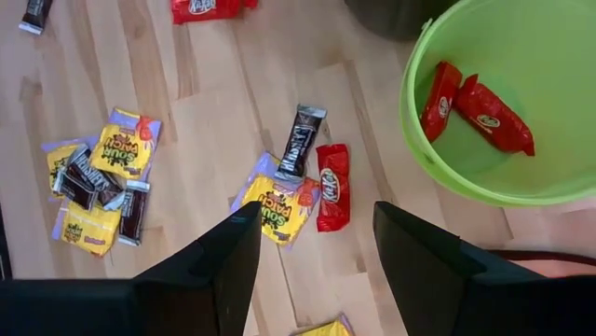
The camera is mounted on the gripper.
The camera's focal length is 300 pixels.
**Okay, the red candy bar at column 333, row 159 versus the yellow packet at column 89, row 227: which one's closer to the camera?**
Looking at the red candy bar at column 333, row 159 and the yellow packet at column 89, row 227, what sits nearer the lens is the red candy bar.

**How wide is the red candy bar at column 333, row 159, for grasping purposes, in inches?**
The red candy bar at column 333, row 159 measures 1.1 inches across.

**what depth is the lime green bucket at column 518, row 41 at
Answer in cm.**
The range from the camera to the lime green bucket at column 518, row 41 is 24.4 centimeters.

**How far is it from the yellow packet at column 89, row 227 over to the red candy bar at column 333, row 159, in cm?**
Straight-line distance, the yellow packet at column 89, row 227 to the red candy bar at column 333, row 159: 30.7 centimeters.

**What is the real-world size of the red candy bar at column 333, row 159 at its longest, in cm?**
Physically, the red candy bar at column 333, row 159 is about 8.7 centimeters in length.

